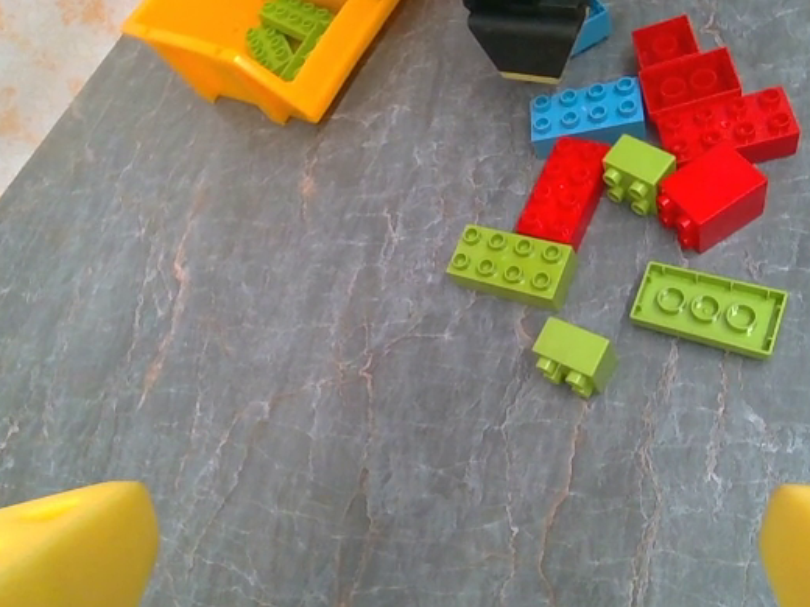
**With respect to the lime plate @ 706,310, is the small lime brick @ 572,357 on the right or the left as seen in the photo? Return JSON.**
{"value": "left"}

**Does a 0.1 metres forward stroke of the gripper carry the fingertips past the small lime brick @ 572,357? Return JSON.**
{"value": false}

